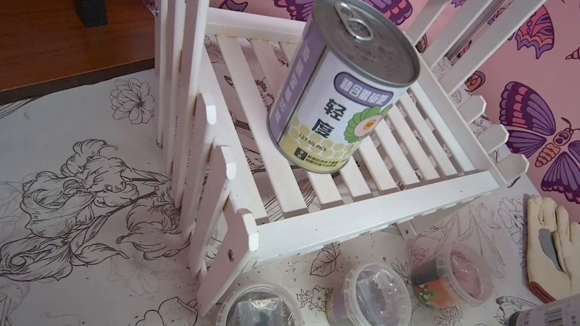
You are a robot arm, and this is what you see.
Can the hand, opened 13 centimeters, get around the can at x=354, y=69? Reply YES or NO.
YES

